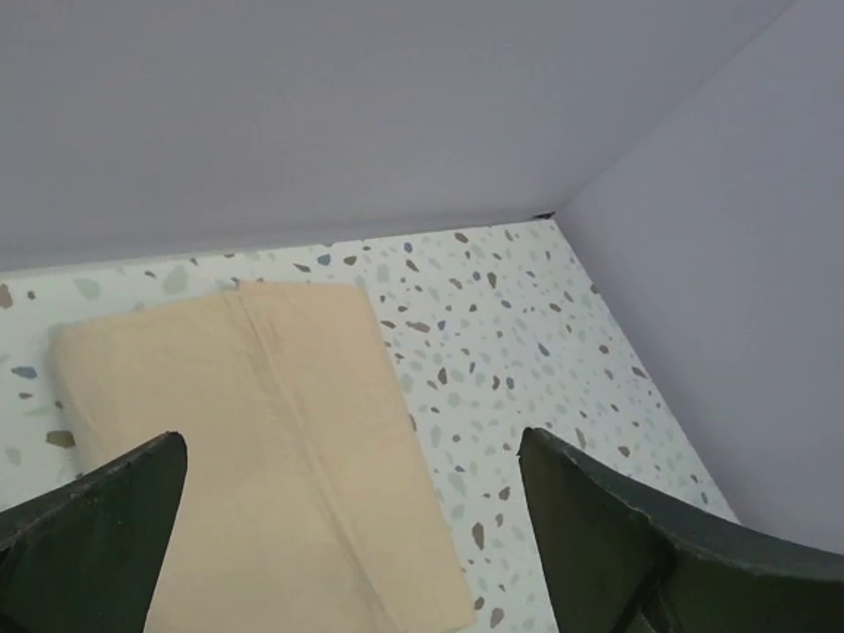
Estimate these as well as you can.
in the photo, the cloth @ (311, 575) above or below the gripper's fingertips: below
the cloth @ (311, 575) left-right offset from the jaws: 2 inches left
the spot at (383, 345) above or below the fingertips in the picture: above
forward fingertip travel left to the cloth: 3 inches
